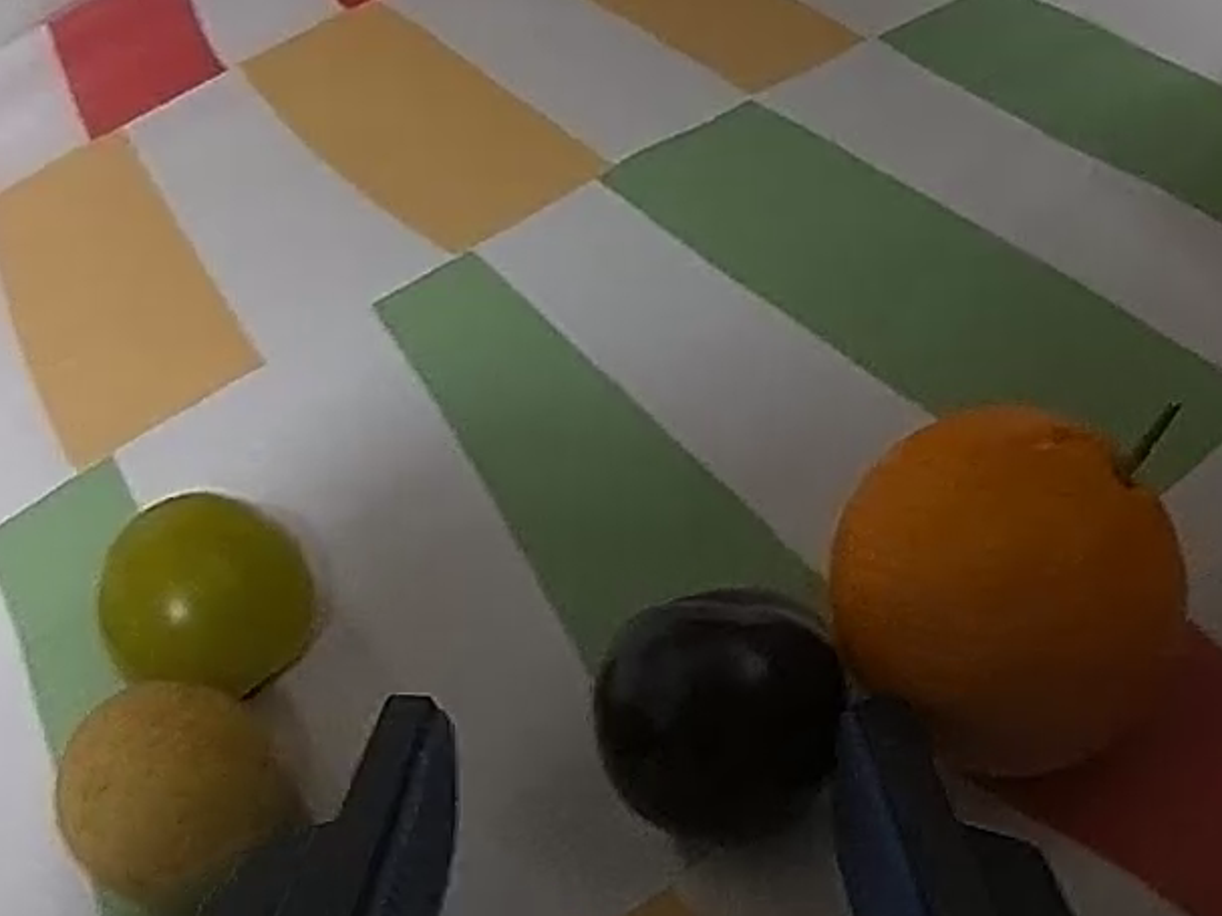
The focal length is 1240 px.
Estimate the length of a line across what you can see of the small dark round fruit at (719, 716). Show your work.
True size ≈ 2.6 cm
Opposite edges: (719, 590), (719, 840)
Size in pixels = 840 − 590 = 250 px
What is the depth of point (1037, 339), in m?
0.180
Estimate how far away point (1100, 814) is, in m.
0.128
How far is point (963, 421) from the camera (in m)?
0.131
